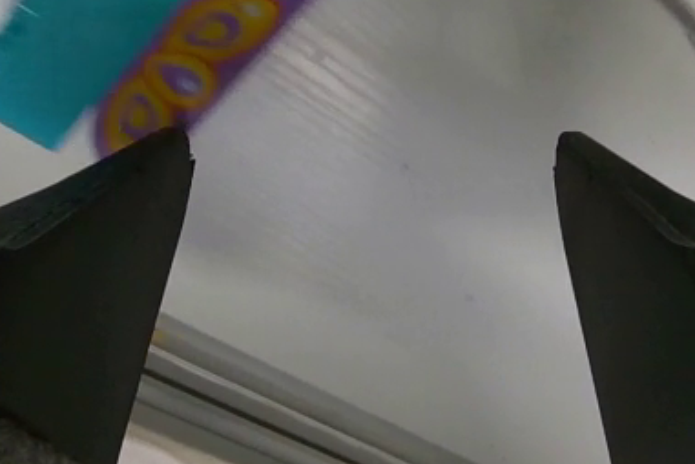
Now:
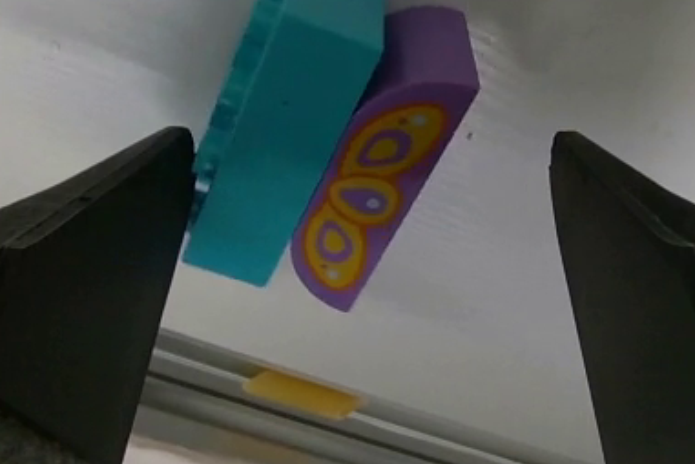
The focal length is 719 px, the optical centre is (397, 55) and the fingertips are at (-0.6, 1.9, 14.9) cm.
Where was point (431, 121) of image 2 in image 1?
[263, 14]
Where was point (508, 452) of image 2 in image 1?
[302, 403]
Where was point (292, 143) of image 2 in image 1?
out of view
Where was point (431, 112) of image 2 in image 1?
[266, 5]
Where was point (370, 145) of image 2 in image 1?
[201, 24]
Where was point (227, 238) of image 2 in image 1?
[28, 92]
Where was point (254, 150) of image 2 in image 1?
out of view
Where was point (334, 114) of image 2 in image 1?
out of view
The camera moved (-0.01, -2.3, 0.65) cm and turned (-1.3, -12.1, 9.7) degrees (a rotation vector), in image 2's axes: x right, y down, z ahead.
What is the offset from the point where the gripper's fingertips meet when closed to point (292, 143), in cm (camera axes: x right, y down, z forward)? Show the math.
Match in image 1: out of view, so can't triangulate
Estimated depth ≈ 13.4 cm
Right of the camera = (x - centre x) × depth / focal length = (292 - 397) × 13.4 / 719 = -2.0 cm
Down from the camera = (y - centre y) × depth / focal length = (143 - 55) × 13.4 / 719 = 1.6 cm
From the fingertips = (right, down, depth) - fingertips = (-2.0, 1.6, 13.4) - (-0.6, 1.9, 14.9) = (-1.4, -0.3, -1.5) cm
Between the fingers? maybe
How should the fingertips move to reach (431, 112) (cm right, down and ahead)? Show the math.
Match in image 1: (266, 5)
Lens distortion: small
Corrected for the turn = (266, 5) rotated by (1.3, 12.1, -9.7) degrees = (411, -1)
Disparity in y = -1 - 112 = -113 px
Pixels from centre = -1 - 55 = -56 px
Depth = (focal length × move down - pixels from centre × move ahead) / disparity = (719 × (-2.3) - (-56) × 0.65) / (-113) = (-1653.7 - (-36.4)) / (-113) = -1617.3 / (-113) = 14.3 cm
Right of the camera = (x - centre x) × depth / focal length = (431 - 397) × 14.3 / 719 = 0.7 cm
Down from the camera = (y - centre y) × depth / focal length = (112 - 55) × 14.3 / 719 = 1.1 cm
From the fingertips = (right, down, depth) - fingertips = (0.7, 1.1, 14.3) - (-0.6, 1.9, 14.9) = (1.3, -0.8, -0.6) cm
Between the fingers? maybe
